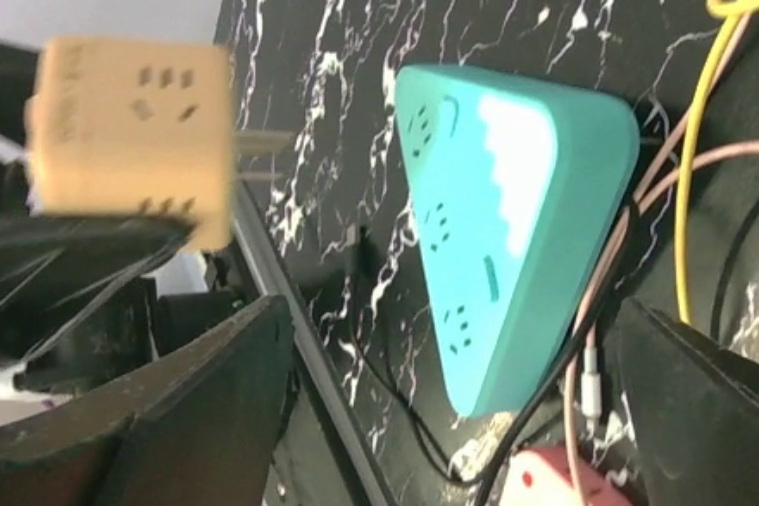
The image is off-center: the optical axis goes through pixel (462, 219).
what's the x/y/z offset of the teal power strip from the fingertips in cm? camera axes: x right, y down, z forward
1.9, -3.8, 6.3
